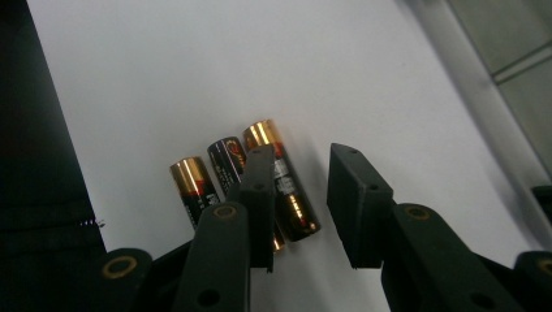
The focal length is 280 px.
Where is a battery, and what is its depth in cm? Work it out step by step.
Pixel: (190, 174)
Edge pixels: (182, 196), (211, 184)
Size in the image = √((211 - 182)² + (196 - 184)²) = 31 px
Real size ≈ 1.3 cm
Depth = focal length × real size / size in the image = 280 × 1.3 / 31 = 11.7 cm
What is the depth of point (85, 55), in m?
0.14
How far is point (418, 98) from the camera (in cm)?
12.5
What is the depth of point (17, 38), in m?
0.14
